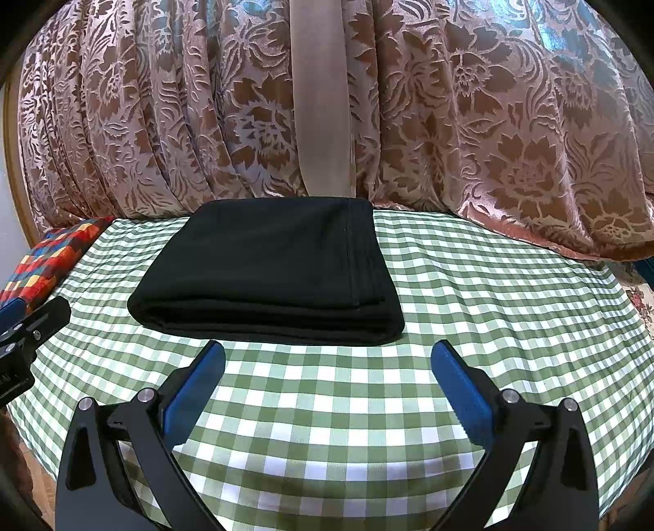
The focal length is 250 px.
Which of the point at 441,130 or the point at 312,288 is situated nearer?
the point at 312,288

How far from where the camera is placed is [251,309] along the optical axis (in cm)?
21.0

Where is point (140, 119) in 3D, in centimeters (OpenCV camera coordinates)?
(-37.7, -31.4, 32.9)

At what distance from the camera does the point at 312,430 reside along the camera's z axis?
165mm

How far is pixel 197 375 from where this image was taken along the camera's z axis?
0.08 metres

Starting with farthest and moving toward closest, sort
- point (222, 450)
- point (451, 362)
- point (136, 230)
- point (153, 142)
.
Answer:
1. point (136, 230)
2. point (153, 142)
3. point (222, 450)
4. point (451, 362)

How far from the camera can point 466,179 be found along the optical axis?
39.9cm

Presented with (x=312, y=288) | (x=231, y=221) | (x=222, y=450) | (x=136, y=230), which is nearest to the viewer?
(x=222, y=450)

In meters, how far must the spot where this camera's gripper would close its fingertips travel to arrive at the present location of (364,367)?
0.10

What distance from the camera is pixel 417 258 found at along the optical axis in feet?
1.13

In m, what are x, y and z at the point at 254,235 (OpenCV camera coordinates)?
(-0.084, -0.045, 0.285)

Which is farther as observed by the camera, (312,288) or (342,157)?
(342,157)

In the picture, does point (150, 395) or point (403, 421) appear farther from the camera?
point (403, 421)

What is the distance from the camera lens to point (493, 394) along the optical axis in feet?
0.21

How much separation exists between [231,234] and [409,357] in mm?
242

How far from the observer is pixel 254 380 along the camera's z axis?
201 mm

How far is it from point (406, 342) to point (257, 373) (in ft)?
0.48

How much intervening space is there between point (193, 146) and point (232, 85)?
0.474 feet

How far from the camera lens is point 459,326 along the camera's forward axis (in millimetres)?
245

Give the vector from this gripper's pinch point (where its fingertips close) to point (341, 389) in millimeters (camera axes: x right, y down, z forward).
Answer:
(12, 61, 66)

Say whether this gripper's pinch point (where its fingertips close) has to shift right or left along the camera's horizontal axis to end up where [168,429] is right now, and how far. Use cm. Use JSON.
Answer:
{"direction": "left", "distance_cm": 5.0}

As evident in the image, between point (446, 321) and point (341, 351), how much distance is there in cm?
12.4

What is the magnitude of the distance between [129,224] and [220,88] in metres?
0.44

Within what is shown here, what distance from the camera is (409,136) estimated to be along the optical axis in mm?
374

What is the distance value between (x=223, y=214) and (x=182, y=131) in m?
0.23

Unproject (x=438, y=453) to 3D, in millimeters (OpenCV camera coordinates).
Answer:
(86, 137, 141)

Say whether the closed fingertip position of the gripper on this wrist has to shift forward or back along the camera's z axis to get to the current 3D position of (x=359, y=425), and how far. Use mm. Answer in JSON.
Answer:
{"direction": "forward", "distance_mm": 39}
